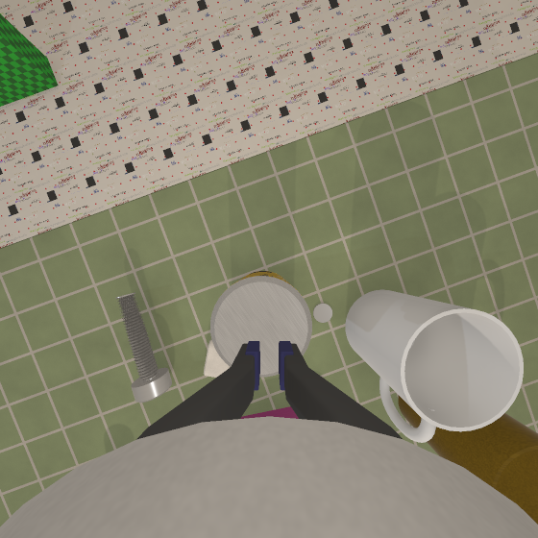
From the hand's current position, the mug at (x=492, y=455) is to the right.
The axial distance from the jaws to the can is thirty-two millimetres.
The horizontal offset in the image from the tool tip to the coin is sixty-five millimetres right.
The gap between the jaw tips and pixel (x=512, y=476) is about two hundred sixty-nine millimetres.
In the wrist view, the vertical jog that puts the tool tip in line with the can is thirteen millimetres up.
